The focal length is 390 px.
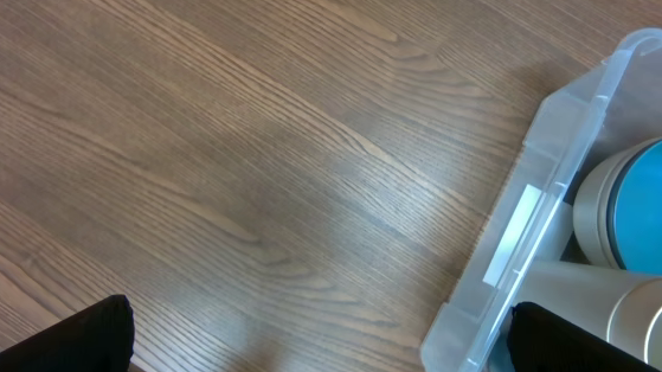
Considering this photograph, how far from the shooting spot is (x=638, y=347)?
24.4 cm

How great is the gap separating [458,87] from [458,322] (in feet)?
0.853

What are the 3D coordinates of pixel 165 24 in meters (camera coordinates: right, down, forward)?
(-0.192, -0.187, 0.437)

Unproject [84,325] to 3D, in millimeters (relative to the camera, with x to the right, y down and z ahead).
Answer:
(-50, 28, 76)

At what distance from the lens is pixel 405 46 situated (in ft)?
1.465

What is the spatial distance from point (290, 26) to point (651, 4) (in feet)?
1.420

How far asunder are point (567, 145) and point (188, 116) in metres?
0.384

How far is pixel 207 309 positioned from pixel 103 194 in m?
0.176

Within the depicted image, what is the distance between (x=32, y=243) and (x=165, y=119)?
0.675ft

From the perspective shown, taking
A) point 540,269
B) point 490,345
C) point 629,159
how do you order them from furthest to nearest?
point 540,269 → point 629,159 → point 490,345

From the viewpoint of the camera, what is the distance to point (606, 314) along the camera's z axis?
27.2 cm

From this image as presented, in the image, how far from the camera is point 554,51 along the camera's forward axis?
45.3 cm

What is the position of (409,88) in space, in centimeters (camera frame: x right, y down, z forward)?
(9.1, -11.4, 44.6)

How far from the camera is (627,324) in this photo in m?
0.255

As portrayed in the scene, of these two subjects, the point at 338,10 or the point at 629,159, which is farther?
the point at 338,10

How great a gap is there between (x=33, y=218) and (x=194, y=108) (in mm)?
221

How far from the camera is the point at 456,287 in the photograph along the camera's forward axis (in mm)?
444

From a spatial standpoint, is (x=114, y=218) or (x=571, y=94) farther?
(x=114, y=218)

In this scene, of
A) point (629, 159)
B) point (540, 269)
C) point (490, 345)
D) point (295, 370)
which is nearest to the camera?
point (490, 345)

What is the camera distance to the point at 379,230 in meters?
0.442

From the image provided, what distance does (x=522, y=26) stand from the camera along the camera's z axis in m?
0.452

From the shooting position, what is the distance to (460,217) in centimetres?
44.6

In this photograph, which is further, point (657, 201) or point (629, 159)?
point (657, 201)
